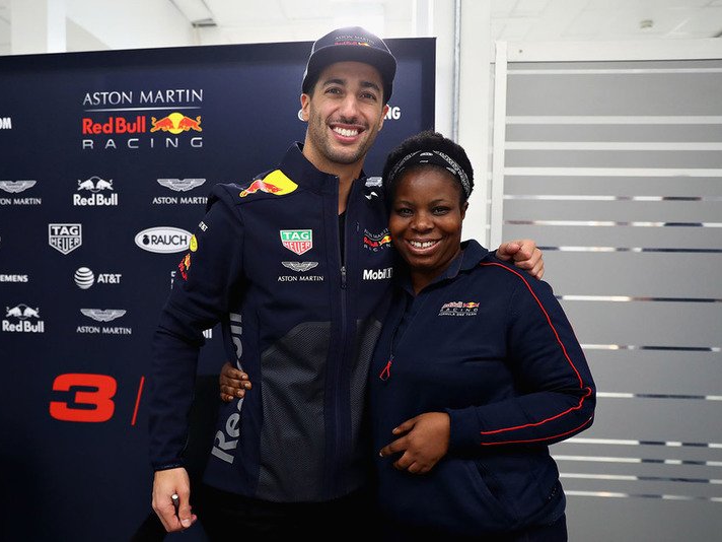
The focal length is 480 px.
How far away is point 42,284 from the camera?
2.05 m

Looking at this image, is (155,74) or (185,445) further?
(155,74)

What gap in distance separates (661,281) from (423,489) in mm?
1551

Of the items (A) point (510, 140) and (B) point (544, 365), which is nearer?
(B) point (544, 365)

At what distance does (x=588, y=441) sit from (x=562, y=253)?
0.82m

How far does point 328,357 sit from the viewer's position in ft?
3.87

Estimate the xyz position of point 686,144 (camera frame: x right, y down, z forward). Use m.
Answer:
(1.35, -0.53, 2.03)

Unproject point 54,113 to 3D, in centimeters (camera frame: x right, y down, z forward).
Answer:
(-130, -67, 202)

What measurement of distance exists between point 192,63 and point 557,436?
1850mm

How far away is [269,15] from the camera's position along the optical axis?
15.1ft

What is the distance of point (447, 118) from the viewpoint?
202 centimetres

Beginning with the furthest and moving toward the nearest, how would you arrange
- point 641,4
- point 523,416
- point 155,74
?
point 641,4, point 155,74, point 523,416

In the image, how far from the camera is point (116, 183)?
1.99 meters

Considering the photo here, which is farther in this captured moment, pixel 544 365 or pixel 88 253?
pixel 88 253

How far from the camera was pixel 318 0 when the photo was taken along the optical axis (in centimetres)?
438

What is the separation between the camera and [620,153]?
2045 millimetres

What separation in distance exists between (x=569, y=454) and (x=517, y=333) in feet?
4.35

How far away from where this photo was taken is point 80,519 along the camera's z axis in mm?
2033

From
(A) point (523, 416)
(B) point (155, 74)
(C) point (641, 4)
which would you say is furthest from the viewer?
(C) point (641, 4)

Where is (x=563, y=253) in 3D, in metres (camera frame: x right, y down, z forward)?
(0.86, -0.08, 2.07)

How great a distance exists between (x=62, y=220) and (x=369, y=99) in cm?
152

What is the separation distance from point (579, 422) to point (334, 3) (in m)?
4.41

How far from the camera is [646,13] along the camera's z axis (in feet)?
15.1
